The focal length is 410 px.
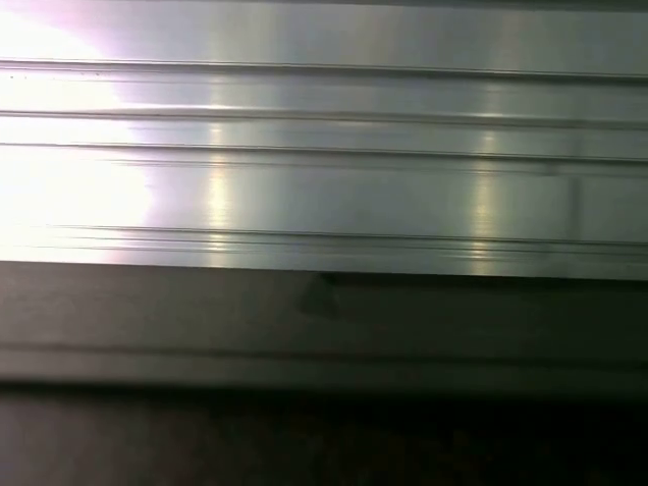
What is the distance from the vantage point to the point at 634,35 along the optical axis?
0.634 feet

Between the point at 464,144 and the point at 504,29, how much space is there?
2.21 inches

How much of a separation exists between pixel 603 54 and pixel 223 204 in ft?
0.662

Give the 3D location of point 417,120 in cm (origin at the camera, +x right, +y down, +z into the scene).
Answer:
(4.6, -6.0, 20.0)

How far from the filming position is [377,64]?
0.196 metres

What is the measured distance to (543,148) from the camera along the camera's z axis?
0.679 feet

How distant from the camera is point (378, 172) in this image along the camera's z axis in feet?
0.696

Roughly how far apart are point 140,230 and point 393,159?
141 millimetres

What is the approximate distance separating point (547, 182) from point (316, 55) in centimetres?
13.8

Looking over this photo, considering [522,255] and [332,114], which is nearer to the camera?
[332,114]

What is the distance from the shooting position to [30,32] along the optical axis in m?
0.200

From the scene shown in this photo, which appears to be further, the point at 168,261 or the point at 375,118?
the point at 168,261

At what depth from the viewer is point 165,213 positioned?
0.698ft

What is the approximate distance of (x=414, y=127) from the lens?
20.1cm

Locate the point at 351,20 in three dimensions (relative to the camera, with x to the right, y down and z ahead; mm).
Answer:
(13, -107, 195)

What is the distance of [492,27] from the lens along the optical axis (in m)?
0.194
